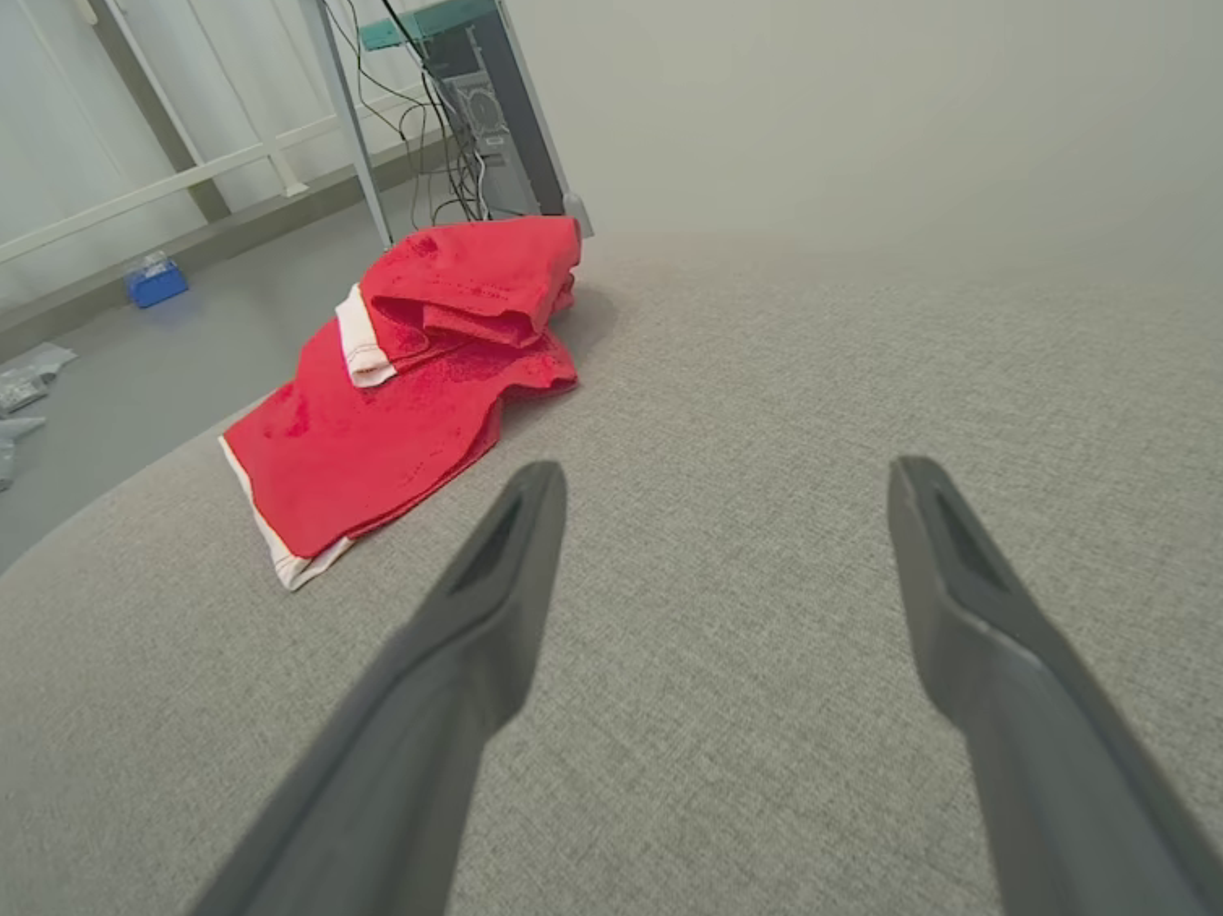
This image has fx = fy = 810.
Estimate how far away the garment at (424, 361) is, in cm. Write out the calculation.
Real span: about 19.0 cm
Opposite edges: (248, 497), (581, 241)
Apparent span = sqrt((581 - 248)^2 + (497 - 241)^2) = 420 px
Depth = focal length * real span / apparent span = 810 * 19.0 / 420 = 36.6 cm
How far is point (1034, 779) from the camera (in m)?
0.068
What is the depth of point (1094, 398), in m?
0.278
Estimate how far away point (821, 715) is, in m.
0.194
